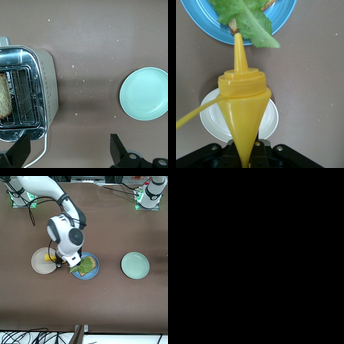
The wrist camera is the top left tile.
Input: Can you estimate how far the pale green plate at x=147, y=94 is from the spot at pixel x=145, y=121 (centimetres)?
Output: Around 11.2 cm, point to point.
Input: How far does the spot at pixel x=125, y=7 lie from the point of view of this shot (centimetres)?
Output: 45.7 cm.
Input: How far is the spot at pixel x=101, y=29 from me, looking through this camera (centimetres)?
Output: About 47.0 cm.
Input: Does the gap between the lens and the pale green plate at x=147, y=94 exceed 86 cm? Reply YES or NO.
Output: NO
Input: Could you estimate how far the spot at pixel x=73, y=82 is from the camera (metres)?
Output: About 0.505 m from the camera.
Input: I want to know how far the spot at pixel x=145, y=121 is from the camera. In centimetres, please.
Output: Roughly 53.9 cm from the viewpoint.
